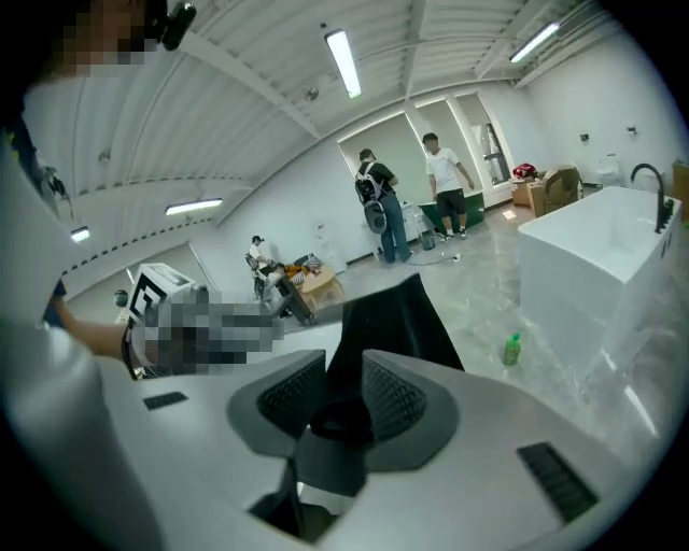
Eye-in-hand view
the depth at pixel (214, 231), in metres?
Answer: around 4.083 m
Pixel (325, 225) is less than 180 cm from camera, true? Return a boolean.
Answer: false
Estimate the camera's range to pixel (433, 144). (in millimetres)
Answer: around 1855 mm
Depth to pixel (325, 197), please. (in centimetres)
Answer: around 340.2 cm
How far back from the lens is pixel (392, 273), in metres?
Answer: around 2.406 m
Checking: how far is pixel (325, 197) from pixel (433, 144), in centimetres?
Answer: around 232.9 cm
